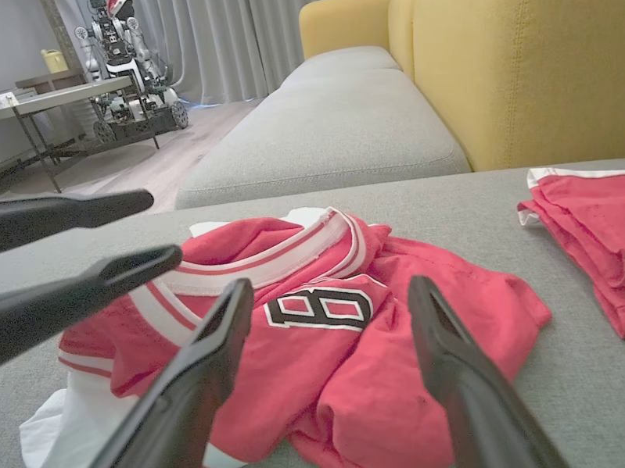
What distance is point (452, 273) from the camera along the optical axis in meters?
0.264

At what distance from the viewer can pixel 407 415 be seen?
0.168 m

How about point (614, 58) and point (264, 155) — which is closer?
point (614, 58)

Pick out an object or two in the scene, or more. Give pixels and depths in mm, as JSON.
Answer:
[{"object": "garment", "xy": [331, 350], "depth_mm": 200}]

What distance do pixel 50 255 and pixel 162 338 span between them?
36.6cm

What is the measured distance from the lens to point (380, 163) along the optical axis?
68.1cm

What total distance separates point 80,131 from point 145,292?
381.3cm

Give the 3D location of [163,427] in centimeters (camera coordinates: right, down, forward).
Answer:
(-2.6, 3.3, 6.5)

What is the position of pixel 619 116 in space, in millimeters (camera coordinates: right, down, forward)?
(443, -170, 544)

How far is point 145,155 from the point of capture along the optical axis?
2.550 meters

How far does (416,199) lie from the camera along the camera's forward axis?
1.384 feet

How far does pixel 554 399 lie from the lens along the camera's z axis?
0.196m

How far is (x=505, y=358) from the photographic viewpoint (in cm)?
19.6

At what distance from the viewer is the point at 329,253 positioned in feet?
0.904

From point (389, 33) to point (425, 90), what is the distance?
5.048ft

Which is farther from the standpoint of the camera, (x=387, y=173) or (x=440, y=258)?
(x=387, y=173)

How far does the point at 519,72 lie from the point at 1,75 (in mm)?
3482

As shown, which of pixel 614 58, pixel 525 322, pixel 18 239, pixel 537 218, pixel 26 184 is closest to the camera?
pixel 18 239
